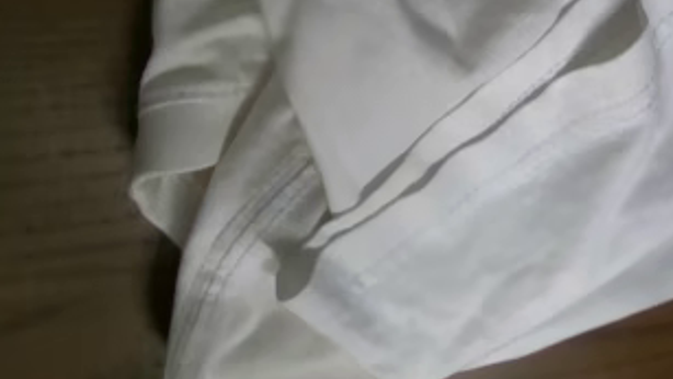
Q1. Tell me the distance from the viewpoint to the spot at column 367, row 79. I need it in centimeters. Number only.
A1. 16.7

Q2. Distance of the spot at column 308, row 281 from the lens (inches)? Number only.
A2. 7.0

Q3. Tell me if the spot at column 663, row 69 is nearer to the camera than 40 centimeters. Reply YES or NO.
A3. YES

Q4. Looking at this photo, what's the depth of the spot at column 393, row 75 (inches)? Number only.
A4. 6.6

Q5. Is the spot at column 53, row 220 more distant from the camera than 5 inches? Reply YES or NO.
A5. YES

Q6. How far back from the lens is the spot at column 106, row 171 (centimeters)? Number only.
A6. 20.7

